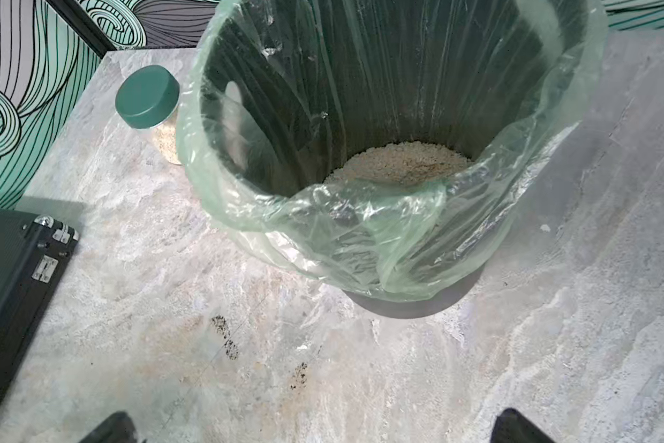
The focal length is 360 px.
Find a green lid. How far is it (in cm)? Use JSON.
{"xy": [148, 92], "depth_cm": 45.6}
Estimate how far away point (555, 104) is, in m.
0.145
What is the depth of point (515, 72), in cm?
23.8
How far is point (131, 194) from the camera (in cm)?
54.6
